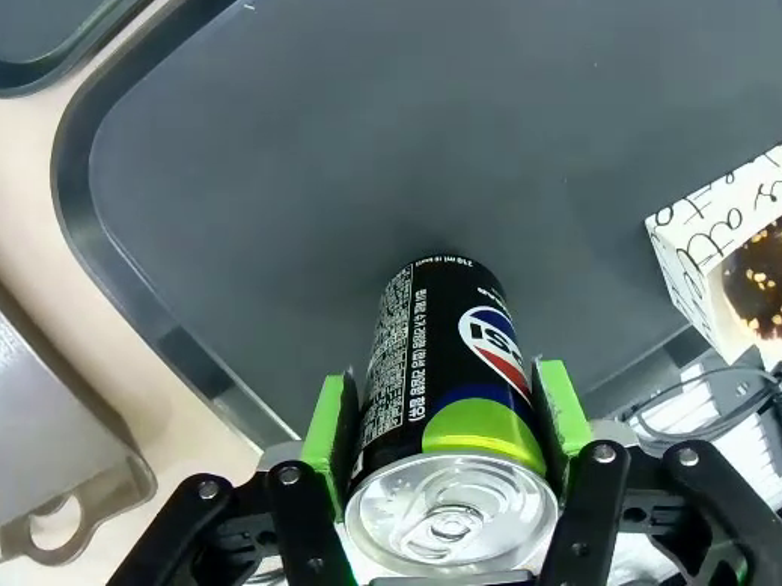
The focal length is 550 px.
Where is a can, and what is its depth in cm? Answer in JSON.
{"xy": [454, 499], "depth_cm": 11.1}
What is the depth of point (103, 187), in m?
0.206
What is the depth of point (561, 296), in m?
0.241
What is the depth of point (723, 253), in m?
0.191
